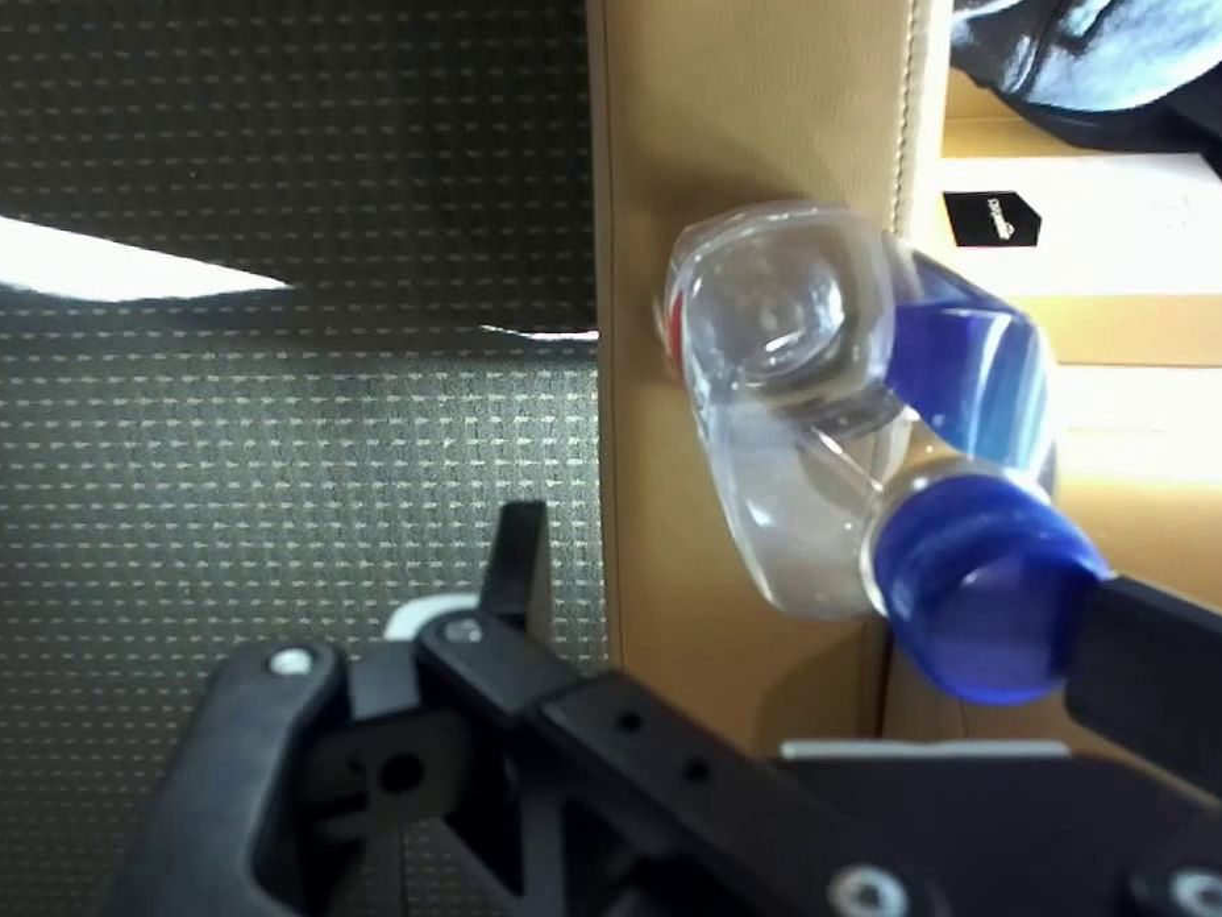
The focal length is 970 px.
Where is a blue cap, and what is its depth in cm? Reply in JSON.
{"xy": [989, 565], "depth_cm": 15.9}
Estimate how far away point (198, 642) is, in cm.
114.2
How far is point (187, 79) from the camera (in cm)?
92.5
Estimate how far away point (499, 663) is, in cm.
11.0
